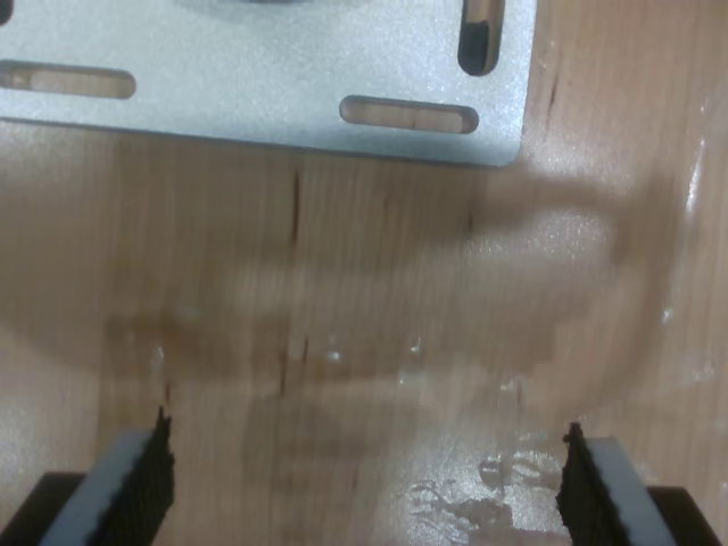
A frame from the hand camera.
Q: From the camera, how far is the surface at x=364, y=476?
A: about 7 inches
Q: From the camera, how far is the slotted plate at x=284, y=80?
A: about 6 inches
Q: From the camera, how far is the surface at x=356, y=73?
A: about 6 inches
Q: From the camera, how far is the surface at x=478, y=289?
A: about 7 inches
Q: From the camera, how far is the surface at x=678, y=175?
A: about 7 inches
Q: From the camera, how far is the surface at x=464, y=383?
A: about 7 inches
